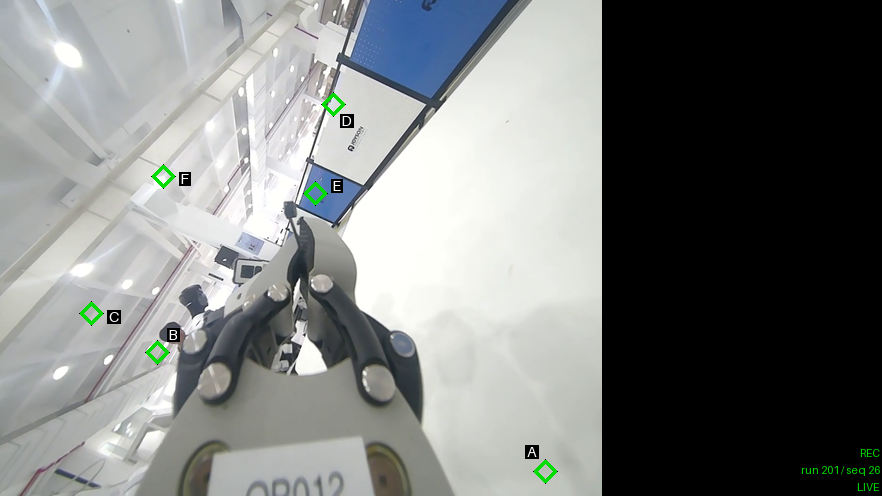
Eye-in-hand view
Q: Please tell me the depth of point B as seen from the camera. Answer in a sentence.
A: From where the picture was taken, point B is about 27.1 ft away.
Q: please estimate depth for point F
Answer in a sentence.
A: Point F has a depth from the camera of 19.6 ft.
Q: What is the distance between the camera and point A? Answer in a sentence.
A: Relative to the camera, point A sits at a depth of 0.3 ft.
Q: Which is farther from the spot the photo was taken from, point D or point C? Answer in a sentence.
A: Out of point D and point C, the one further from the camera is point C.
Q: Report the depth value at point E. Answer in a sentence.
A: From the viewpoint of this photo, point E is 12.8 ft away.
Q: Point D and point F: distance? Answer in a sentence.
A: Point D and point F are 18.4 ft apart.
